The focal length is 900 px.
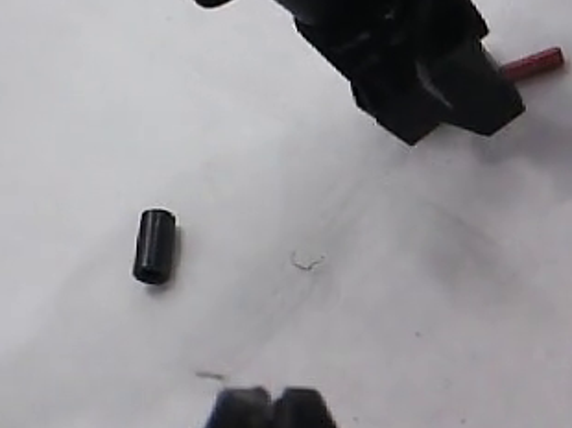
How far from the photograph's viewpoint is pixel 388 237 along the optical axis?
15.63 inches

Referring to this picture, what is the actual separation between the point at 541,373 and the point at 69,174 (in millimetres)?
295

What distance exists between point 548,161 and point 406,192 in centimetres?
6.2

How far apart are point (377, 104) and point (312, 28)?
0.131 ft

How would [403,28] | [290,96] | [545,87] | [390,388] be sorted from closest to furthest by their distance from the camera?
[403,28], [390,388], [545,87], [290,96]

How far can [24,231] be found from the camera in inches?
19.92

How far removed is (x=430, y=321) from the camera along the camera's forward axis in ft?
1.20

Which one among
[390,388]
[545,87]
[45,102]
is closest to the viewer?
[390,388]

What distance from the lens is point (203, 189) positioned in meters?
0.46

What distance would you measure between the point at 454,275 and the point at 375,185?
0.212 ft

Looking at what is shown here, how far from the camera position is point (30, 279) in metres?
0.48

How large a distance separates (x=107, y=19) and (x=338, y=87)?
19.8 centimetres

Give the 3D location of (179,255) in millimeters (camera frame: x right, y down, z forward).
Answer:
(-52, 20, 445)

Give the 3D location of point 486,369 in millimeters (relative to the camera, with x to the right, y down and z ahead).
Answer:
(76, 59, 345)

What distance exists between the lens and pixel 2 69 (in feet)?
1.99

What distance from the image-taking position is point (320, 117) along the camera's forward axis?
456 mm

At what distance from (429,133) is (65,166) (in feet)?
0.74

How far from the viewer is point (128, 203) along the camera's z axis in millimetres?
481

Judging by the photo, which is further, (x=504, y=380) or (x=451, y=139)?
(x=451, y=139)

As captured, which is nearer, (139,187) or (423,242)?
(423,242)

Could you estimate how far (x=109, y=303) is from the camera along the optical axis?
448 millimetres

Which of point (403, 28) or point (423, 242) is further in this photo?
point (423, 242)

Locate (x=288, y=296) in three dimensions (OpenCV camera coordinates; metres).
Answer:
(0.001, 0.037, 0.403)
